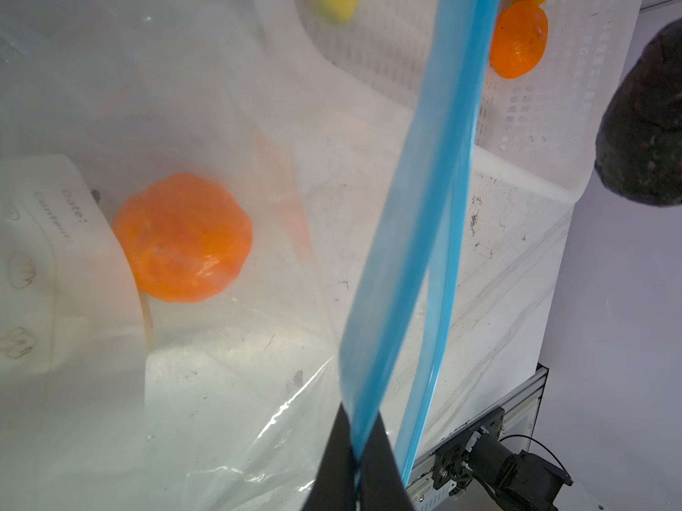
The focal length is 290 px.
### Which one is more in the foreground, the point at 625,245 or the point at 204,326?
The point at 204,326, I think.

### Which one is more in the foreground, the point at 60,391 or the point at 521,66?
The point at 60,391, I think.

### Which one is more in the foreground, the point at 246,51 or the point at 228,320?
The point at 246,51, I think.

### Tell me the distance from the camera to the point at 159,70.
Approximately 6.6 inches.

